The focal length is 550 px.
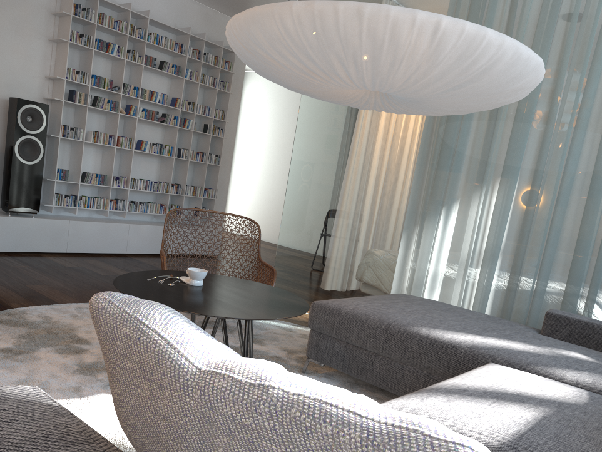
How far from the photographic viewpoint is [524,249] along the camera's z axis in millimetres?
3350

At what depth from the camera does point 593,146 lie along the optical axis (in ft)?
10.3

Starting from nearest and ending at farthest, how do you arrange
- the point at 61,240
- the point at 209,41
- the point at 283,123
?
the point at 61,240 < the point at 209,41 < the point at 283,123

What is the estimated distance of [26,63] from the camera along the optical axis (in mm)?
5016

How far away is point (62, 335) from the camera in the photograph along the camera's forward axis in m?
2.90

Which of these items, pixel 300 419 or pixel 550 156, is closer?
pixel 300 419

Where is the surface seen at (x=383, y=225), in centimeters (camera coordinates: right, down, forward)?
(59, 0, 398)

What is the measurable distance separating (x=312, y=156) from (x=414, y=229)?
3.55 feet

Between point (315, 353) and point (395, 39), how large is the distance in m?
1.59

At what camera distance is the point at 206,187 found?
6747 mm

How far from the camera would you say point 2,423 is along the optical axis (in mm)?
629

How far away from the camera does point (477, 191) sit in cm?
356

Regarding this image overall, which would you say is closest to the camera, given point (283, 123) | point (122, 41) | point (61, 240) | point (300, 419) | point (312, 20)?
point (300, 419)

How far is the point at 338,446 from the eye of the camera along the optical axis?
399 mm

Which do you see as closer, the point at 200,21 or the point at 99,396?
the point at 99,396

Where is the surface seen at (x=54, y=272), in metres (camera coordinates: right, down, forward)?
(-1.98, 0.37, 4.39)

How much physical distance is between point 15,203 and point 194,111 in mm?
2205

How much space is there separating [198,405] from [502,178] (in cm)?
329

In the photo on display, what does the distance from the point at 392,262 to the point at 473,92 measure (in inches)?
69.3

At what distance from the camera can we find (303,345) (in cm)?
342

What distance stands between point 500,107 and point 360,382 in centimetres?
190

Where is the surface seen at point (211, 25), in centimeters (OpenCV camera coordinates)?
(-102, -227, 648)
